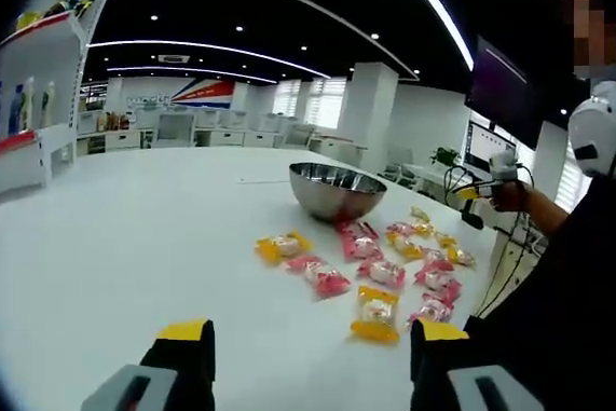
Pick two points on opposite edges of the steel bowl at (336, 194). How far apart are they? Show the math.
Physical span: about 15.7 cm
Opposite edges: (292, 186), (378, 203)
Span in the image = sqrt((378 - 292)^2 + (203 - 186)^2) = 88 px
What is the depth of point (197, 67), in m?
5.078
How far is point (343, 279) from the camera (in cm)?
26.8
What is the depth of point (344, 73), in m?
5.024
